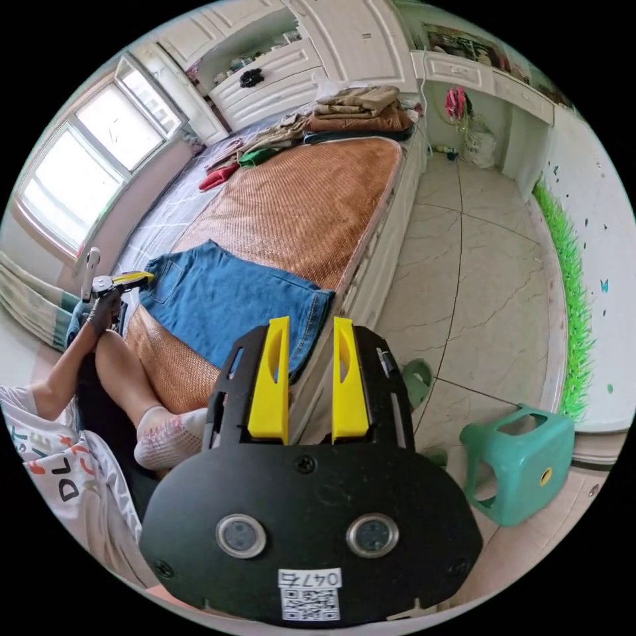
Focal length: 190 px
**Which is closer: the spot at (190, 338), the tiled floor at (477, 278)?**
The nearer one is the spot at (190, 338).

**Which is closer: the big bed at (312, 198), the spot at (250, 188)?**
The nearer one is the big bed at (312, 198).

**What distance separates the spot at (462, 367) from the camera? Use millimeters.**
About 595 mm from the camera.

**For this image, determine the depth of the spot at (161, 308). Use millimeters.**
I'd say 394 mm.

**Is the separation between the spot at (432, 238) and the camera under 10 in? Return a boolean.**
False

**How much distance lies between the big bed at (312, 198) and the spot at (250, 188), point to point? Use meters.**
~0.310 m

